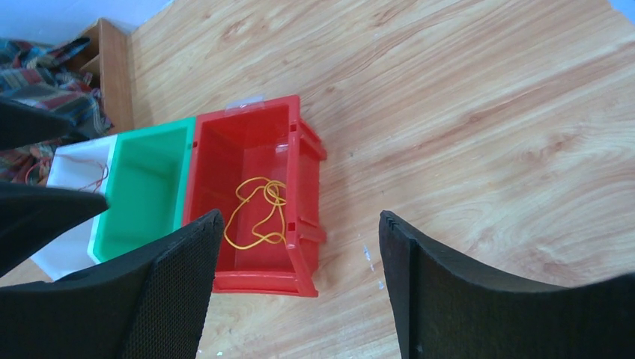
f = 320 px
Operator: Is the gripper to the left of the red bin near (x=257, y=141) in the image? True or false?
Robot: false
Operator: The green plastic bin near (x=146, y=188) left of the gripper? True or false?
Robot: true
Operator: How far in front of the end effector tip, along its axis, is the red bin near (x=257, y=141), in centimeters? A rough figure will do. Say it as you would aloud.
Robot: nineteen centimetres
